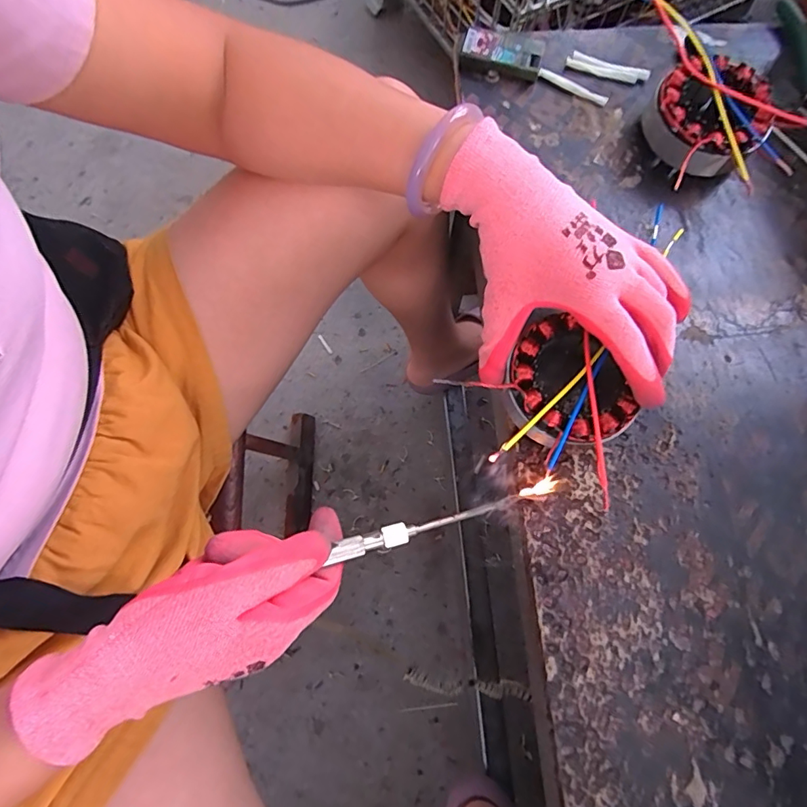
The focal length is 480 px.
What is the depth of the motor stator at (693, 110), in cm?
37.8
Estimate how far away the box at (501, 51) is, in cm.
40.7
